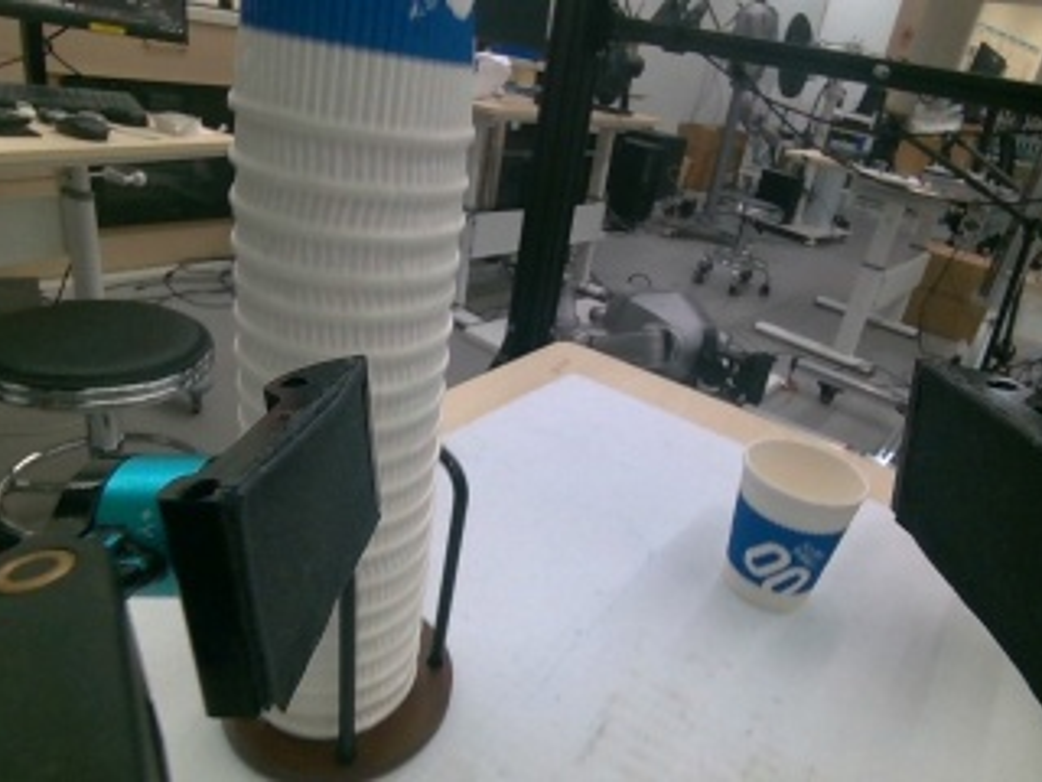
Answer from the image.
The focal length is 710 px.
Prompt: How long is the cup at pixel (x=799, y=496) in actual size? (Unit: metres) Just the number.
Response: 0.11

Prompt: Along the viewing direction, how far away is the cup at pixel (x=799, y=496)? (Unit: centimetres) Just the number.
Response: 41

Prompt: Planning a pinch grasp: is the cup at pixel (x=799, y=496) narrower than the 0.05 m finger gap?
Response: no

